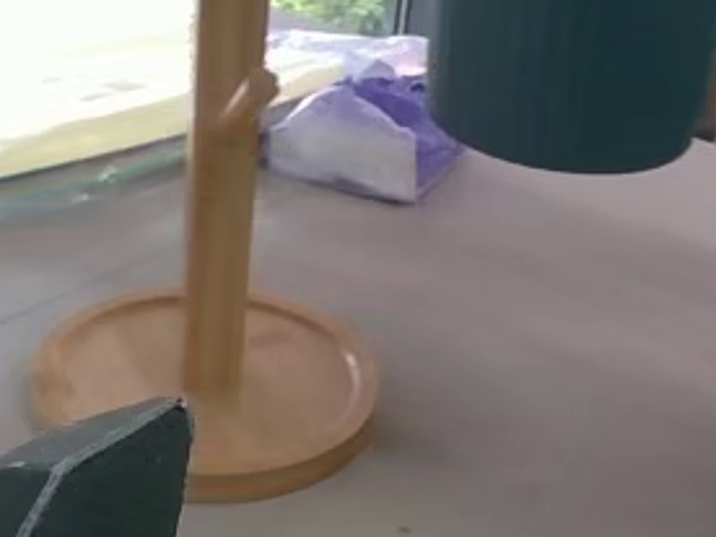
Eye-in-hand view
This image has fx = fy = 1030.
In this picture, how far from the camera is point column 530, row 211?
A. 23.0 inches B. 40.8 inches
A. 23.0 inches
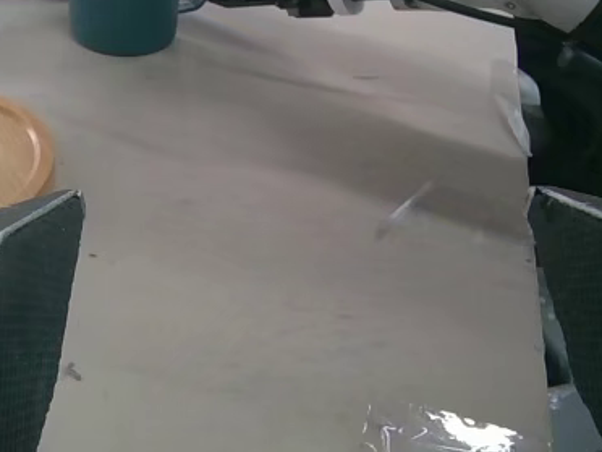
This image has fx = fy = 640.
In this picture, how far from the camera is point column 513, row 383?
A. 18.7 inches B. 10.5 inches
B. 10.5 inches
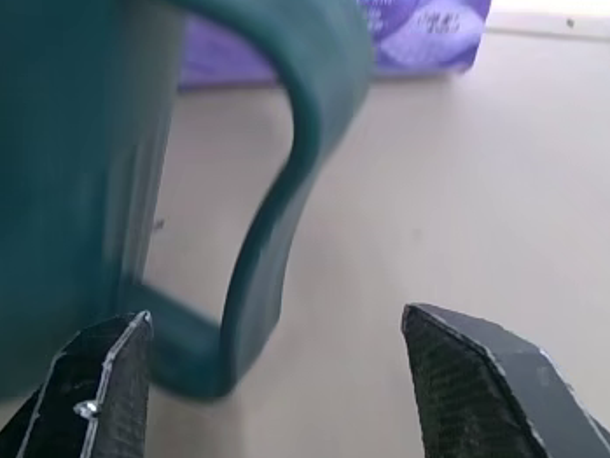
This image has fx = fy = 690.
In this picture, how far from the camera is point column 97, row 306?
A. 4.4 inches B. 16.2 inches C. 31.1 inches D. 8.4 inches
A. 4.4 inches
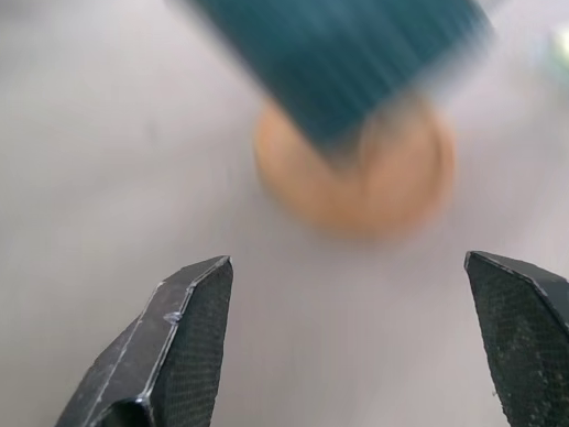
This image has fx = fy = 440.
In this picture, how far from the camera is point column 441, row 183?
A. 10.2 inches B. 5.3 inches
A. 10.2 inches
